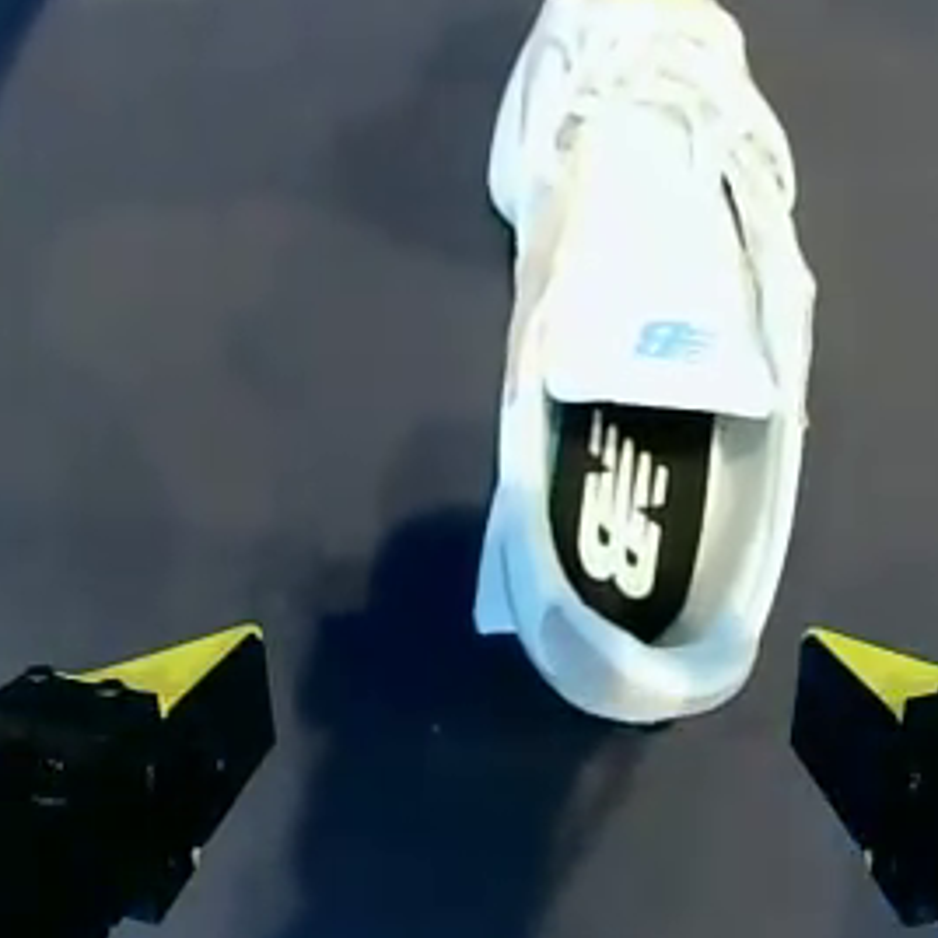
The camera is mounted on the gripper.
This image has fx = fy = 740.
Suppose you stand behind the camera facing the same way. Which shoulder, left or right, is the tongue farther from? Left
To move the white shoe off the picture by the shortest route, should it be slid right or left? Right
